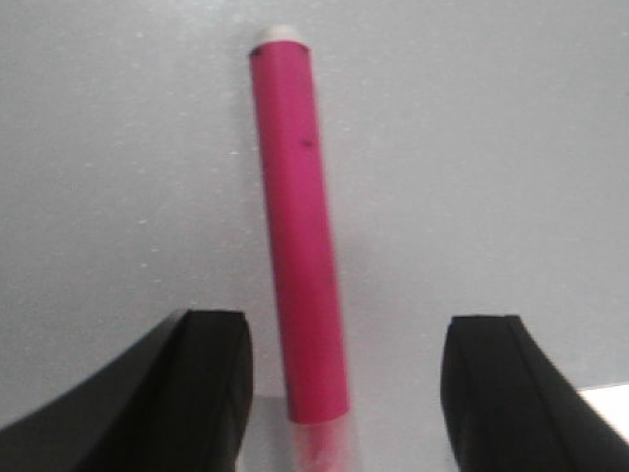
In camera coordinates, point <447, 59> has a depth of 17.0 centimetres.
In camera coordinates, point <443, 191> has a depth of 16.8 centimetres.
In camera coordinates, point <58, 408> has a depth of 8.4 centimetres.
In camera coordinates, point <535, 198> has a depth of 16.8 centimetres.
In camera coordinates, point <358, 458> has a depth of 16.6 centimetres.
In camera coordinates, point <466, 21> has a depth of 17.0 centimetres.
